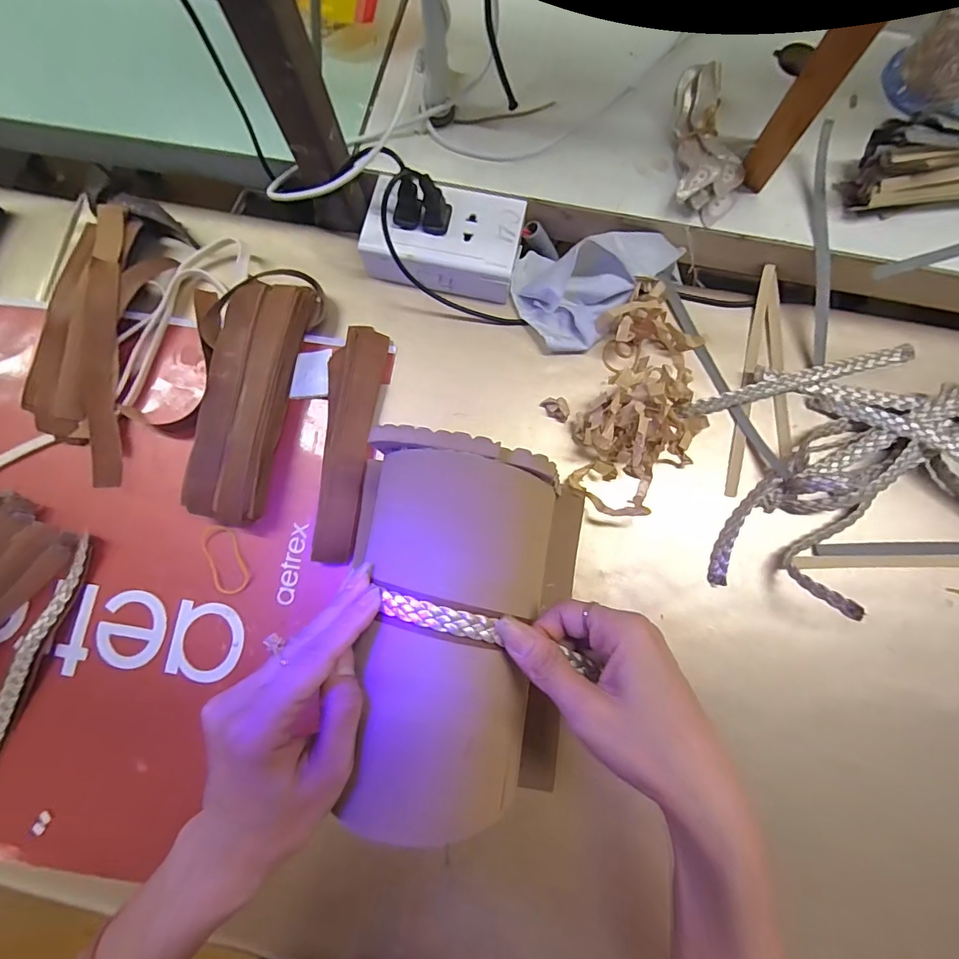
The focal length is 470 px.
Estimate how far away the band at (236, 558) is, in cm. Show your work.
Edge pixels: (214, 526), (237, 594)
True size ≈ 5.4 cm
Size in pixels = √((237 - 214)² + (594 - 526)²) = 72 px
Distance = focal length × true size / size in pixels = 470 × 5.4 / 72 = 35.2 cm
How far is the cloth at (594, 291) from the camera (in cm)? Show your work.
Edge pixels: (662, 234), (548, 350)
True size ≈ 12.6 cm
Size in pixels = √((662 - 548)² + (350 - 234)²) = 163 px
Distance = focal length × true size / size in pixels = 470 × 12.6 / 163 = 36.3 cm
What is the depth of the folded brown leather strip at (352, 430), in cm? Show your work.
Edge pixels: (366, 326), (321, 563)
True size ≈ 18.5 cm
Size in pixels = √((366 - 321)² + (563 - 326)²) = 241 px
Distance = focal length × true size / size in pixels = 470 × 18.5 / 241 = 36.1 cm
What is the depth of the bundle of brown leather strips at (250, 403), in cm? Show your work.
Edge pixels: (271, 282), (206, 518)
True size ≈ 18.6 cm
Size in pixels = √((271 - 206)² + (518 - 282)²) = 245 px
Distance = focal length × true size / size in pixels = 470 × 18.6 / 245 = 35.7 cm
